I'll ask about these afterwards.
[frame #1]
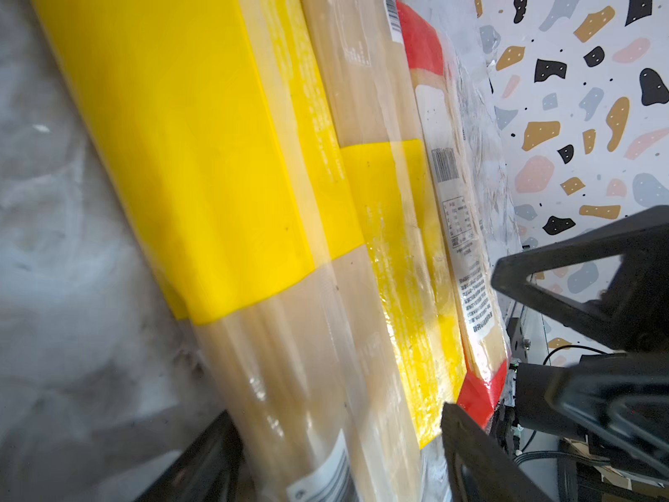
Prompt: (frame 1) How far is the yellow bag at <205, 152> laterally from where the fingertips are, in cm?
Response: left by 3.2

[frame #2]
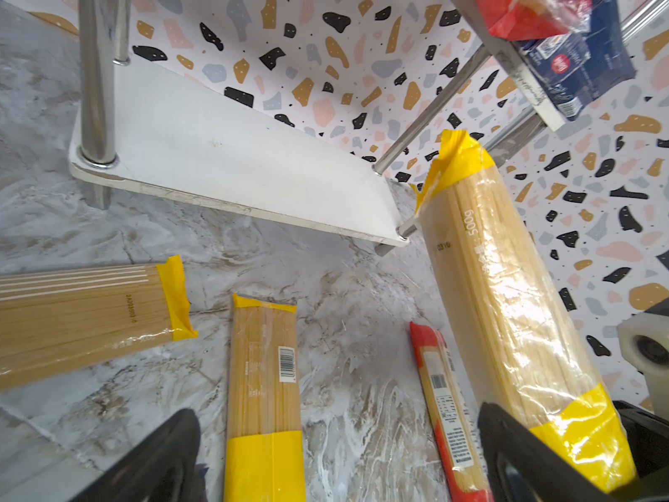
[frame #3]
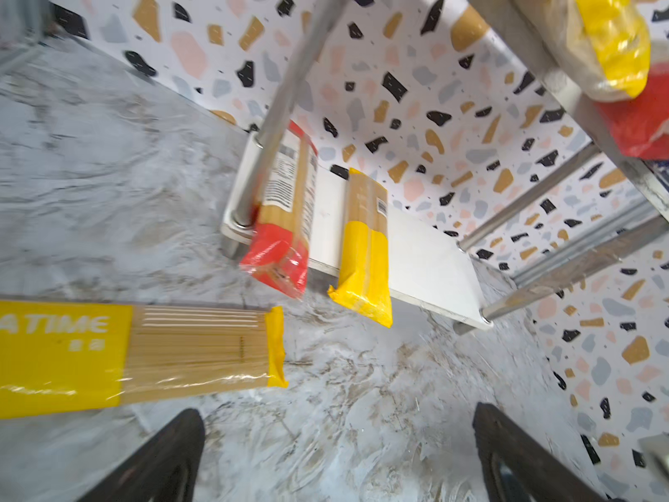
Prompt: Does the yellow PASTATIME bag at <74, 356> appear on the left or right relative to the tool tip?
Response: left

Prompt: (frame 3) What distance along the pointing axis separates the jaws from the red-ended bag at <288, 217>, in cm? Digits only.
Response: 24.4

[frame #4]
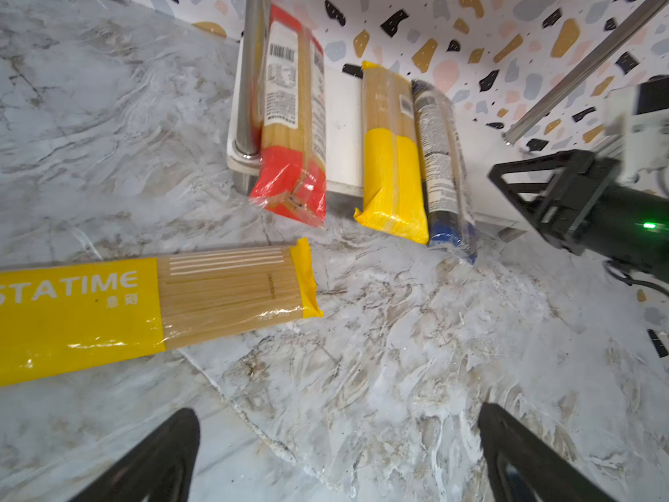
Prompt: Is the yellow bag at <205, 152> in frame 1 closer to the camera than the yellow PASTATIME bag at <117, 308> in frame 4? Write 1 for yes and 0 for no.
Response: 1

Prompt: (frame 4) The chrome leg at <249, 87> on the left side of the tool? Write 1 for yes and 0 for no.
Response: 1

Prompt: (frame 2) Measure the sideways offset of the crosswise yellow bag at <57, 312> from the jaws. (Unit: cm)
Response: left by 23.0

